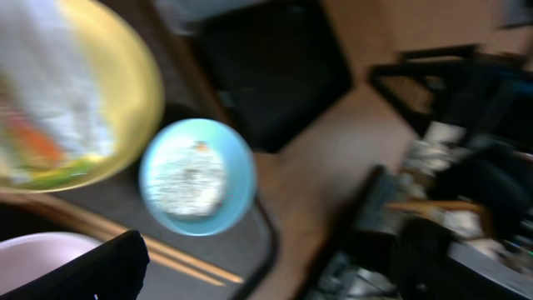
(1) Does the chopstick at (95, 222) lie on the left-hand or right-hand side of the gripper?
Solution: Left
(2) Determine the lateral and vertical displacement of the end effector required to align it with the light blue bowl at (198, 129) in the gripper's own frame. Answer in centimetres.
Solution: Left: 7.7 cm and down: 3.8 cm
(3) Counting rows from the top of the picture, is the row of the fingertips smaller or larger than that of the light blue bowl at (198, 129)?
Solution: Larger
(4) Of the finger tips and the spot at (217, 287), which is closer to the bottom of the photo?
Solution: The spot at (217, 287)
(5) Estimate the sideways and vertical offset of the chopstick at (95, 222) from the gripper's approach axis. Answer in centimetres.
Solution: Left: 16.3 cm and down: 10.0 cm
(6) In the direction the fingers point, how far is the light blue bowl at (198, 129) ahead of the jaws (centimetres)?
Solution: 20.6 cm
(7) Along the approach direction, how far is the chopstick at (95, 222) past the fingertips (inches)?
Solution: 5.0 in
